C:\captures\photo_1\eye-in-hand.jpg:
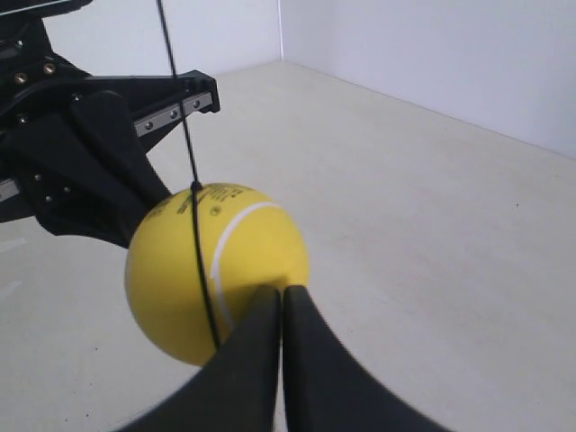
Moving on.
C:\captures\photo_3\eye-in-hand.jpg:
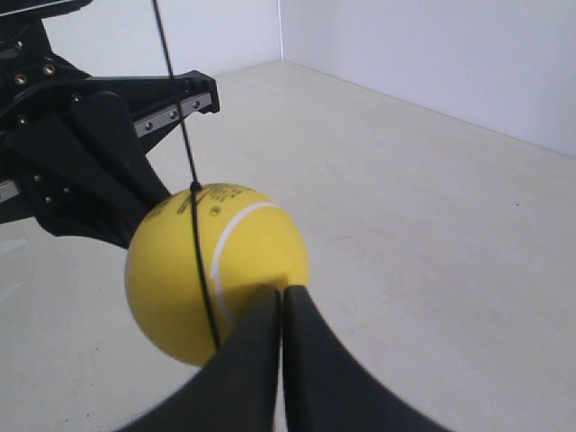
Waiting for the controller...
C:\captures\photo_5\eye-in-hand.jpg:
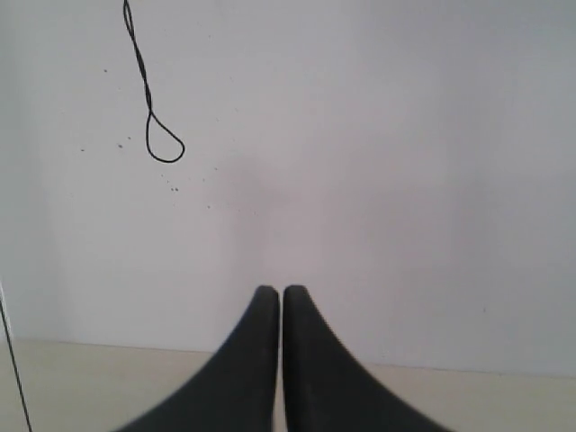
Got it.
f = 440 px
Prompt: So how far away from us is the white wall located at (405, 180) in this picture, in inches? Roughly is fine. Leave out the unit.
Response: 22

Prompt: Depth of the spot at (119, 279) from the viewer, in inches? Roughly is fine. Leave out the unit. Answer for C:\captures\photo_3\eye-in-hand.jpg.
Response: 16

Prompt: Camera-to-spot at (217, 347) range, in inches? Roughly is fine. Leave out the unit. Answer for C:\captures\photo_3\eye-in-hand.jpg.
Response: 4

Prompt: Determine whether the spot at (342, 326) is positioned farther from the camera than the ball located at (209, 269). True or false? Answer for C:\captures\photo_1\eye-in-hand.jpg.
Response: true

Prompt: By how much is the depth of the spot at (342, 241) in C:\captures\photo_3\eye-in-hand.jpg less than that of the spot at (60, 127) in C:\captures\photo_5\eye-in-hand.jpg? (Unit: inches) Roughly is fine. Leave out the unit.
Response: 9

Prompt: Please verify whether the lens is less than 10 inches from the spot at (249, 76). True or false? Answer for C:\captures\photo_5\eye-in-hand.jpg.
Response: false

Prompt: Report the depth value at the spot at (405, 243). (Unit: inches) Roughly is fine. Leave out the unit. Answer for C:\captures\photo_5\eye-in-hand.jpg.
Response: 23

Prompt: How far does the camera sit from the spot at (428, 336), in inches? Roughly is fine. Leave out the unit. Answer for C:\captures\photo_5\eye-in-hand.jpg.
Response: 25

